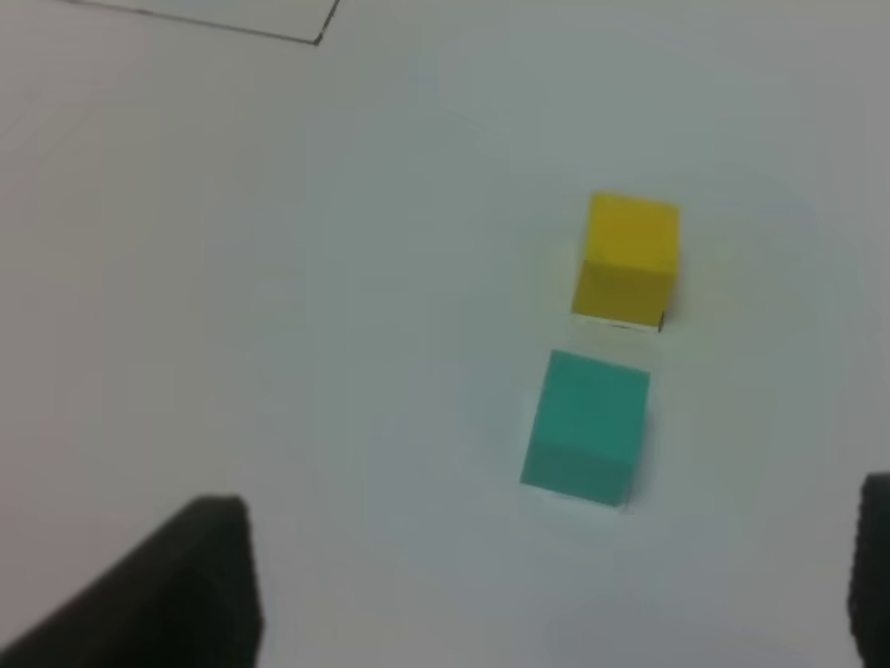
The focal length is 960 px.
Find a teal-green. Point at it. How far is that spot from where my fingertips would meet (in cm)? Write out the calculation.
Where the fingertips would meet: pixel (544, 538), depth: about 12.0 cm
Teal-green: pixel (586, 423), depth: about 35.7 cm
Ahead = object depth - fingertip depth = 35.7 - 12.0 = 23.7 cm
Right of the fingertips: about 2.5 cm
Down from the fingertips: about 1.8 cm
Distance = sqrt(ahead^2 + right^2 + down^2) = sqrt(23.7^2 + 2.5^2 + 1.8^2) = 23.9 cm
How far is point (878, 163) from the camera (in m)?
0.520
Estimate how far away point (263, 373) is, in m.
0.400
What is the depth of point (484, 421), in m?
0.396
